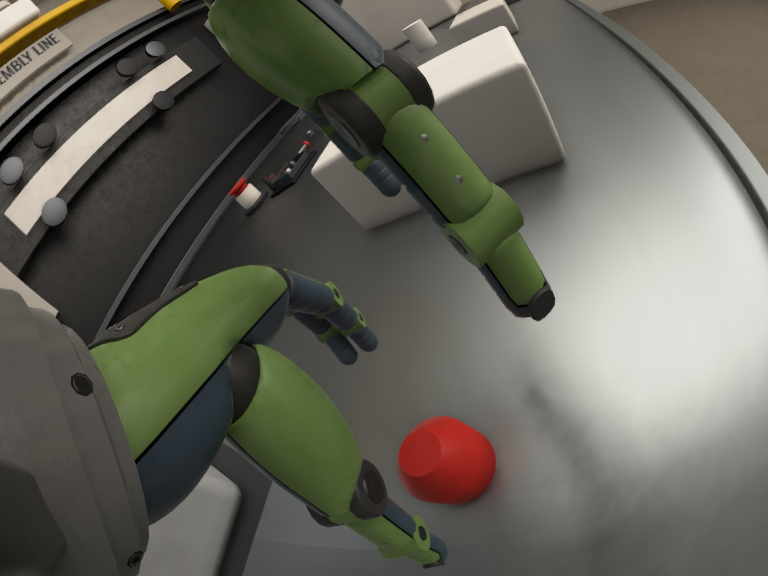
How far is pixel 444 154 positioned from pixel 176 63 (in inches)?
95.29

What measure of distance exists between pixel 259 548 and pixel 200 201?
6.342ft

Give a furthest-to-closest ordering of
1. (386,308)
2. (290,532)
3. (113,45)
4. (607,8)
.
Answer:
1. (607,8)
2. (113,45)
3. (386,308)
4. (290,532)

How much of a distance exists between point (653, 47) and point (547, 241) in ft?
9.523

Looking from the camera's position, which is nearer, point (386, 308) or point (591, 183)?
point (591, 183)

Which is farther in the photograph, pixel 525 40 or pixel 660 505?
pixel 525 40

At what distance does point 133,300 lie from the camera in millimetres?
1376

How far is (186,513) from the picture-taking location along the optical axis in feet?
0.844

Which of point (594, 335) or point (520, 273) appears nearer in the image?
point (520, 273)

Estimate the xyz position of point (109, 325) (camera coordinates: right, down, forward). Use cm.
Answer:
(-136.6, 18.7, 125.5)

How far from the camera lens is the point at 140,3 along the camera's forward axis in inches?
81.01

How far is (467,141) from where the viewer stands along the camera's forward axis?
1.090 feet

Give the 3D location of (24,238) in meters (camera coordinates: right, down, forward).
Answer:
(-1.649, -0.227, 0.868)

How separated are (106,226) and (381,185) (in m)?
1.824

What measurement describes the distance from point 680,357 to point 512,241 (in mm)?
186

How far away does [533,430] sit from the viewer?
0.649 feet

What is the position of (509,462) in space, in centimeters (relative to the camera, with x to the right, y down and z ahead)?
(8.6, 11.9, 19.5)

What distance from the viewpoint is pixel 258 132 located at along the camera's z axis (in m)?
2.106

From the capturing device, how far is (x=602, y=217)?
25.3cm

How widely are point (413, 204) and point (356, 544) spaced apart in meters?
0.389

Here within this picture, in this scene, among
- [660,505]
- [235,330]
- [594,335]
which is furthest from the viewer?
[594,335]

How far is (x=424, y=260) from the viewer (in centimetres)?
37.6

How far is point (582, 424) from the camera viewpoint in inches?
7.01
